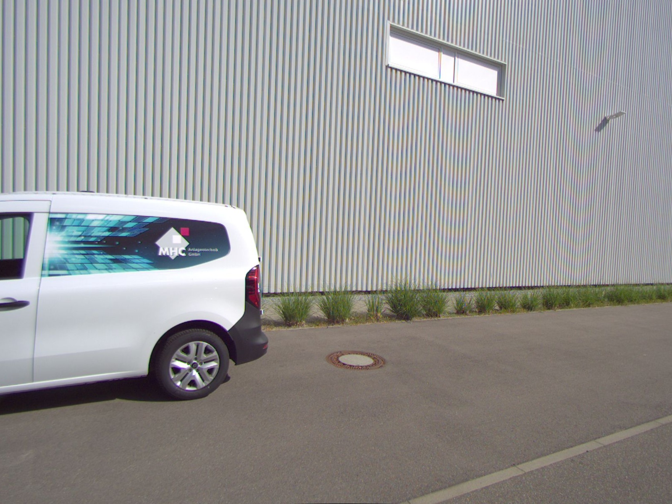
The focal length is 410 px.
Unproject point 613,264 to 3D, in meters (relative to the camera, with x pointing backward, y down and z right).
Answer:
(-15.61, 0.46, 10.70)

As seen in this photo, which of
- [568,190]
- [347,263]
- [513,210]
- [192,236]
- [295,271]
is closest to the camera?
[192,236]

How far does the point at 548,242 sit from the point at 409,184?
607 cm

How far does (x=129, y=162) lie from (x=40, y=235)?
192 inches

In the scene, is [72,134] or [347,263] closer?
[72,134]

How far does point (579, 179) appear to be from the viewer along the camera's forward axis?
14.3 meters

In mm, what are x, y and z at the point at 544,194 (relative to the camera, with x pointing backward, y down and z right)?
(-13432, -1812, 6865)

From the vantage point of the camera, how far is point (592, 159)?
14.6 m

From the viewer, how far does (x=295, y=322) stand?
6.86 metres

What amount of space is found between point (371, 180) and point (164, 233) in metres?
7.09

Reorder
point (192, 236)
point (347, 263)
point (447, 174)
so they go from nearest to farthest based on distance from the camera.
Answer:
1. point (192, 236)
2. point (347, 263)
3. point (447, 174)

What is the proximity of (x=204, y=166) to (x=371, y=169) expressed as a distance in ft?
13.1

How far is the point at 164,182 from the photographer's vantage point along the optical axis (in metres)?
8.10

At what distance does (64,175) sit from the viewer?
289 inches

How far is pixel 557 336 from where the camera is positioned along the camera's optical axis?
694cm

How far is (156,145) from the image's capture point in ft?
26.1

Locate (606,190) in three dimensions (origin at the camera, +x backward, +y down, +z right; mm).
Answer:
(-15057, -2171, 10015)

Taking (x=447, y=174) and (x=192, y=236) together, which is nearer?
(x=192, y=236)

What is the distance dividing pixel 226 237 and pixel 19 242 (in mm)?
1579

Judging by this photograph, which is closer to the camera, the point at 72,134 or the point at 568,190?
the point at 72,134

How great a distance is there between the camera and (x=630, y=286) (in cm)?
1169

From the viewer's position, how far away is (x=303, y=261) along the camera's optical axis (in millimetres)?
9560

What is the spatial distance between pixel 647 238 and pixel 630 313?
9.23 meters
